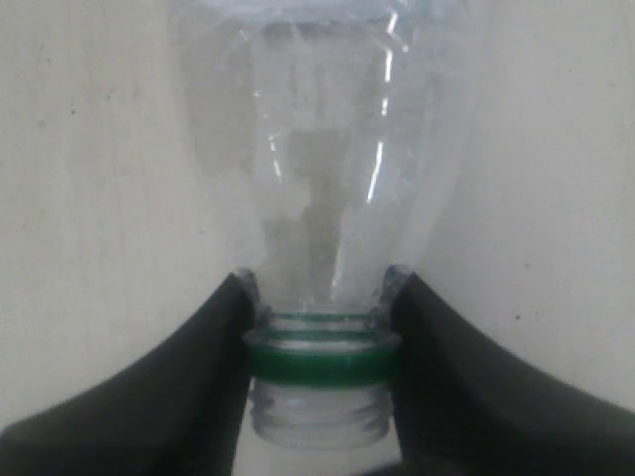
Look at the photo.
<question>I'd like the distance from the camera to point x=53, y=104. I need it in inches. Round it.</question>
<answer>7 in.</answer>
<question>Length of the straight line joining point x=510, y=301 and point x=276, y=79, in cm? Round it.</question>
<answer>10 cm.</answer>
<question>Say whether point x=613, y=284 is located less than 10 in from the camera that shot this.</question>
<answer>Yes.</answer>
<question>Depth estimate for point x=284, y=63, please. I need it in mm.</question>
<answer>155 mm.</answer>
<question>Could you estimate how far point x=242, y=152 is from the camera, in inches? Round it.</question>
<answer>6 in.</answer>
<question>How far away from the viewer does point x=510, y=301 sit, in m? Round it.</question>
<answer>0.14 m.</answer>
